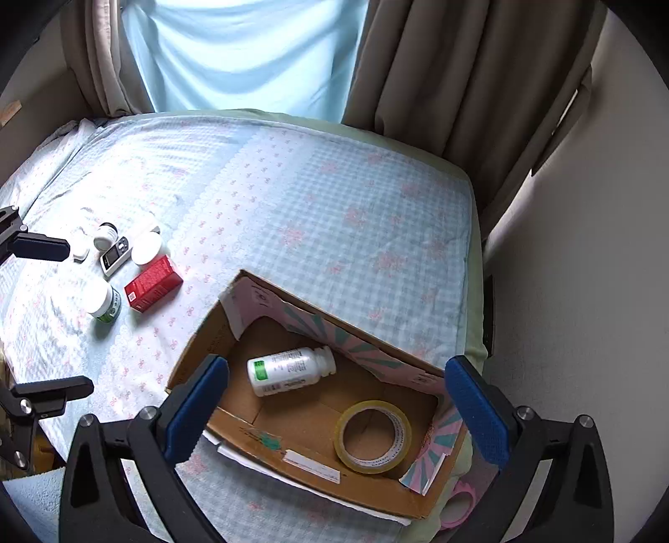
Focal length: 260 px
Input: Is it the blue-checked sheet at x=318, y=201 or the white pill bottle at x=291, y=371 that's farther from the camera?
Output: The blue-checked sheet.
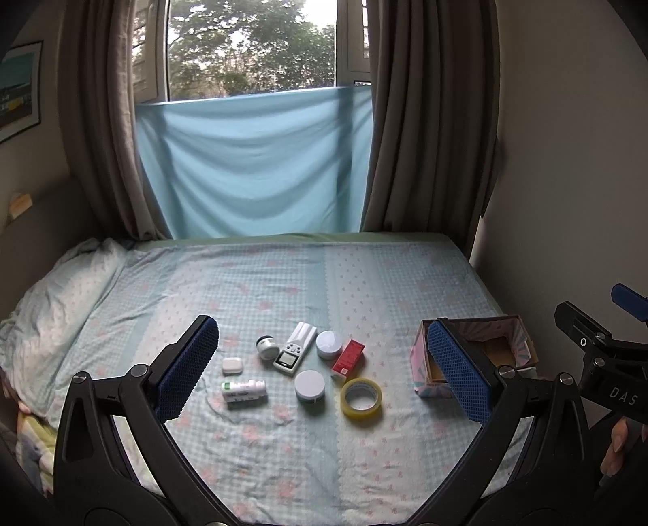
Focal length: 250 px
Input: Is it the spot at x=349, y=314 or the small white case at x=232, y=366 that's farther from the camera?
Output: The spot at x=349, y=314.
